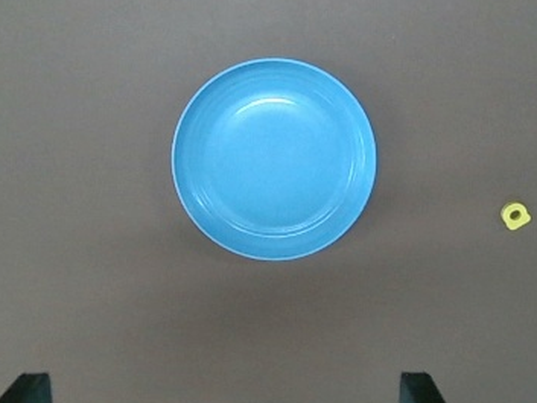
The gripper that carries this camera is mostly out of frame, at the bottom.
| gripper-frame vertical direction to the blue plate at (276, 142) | up |
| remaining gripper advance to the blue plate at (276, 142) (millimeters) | 428 |
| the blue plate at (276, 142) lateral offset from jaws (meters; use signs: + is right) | +0.021 |
